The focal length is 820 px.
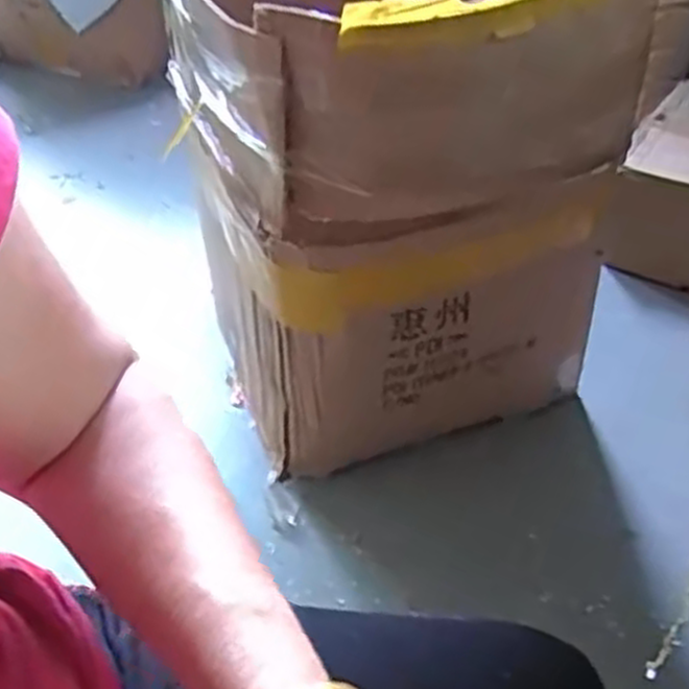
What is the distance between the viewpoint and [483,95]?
74.8 cm

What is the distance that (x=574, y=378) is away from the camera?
3.836ft

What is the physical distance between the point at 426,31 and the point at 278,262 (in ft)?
0.90

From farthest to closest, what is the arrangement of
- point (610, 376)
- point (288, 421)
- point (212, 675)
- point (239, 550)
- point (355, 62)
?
1. point (610, 376)
2. point (288, 421)
3. point (355, 62)
4. point (239, 550)
5. point (212, 675)

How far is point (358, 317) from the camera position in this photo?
2.872 feet

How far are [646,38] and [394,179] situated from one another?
11.55 inches

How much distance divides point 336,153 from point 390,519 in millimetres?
505

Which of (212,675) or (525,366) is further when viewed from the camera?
(525,366)

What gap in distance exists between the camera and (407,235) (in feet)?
2.82

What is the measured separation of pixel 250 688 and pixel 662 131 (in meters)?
1.32

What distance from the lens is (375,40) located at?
688 mm

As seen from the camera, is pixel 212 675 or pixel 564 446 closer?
pixel 212 675

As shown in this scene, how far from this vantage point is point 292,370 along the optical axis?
37.27 inches

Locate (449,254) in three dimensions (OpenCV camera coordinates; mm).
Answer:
(111, -96, 877)

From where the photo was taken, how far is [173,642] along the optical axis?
0.29 meters

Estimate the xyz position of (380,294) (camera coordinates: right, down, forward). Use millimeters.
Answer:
(38, -52, 862)

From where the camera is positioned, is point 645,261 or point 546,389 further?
point 645,261

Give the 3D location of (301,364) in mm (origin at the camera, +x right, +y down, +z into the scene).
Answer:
(-49, 23, 934)

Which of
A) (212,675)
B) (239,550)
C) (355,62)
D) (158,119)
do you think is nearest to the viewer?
(212,675)

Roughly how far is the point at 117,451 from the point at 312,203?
544mm

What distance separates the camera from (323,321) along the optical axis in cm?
87.8

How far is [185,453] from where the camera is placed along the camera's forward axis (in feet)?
1.12

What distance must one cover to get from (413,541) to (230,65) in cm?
62.3
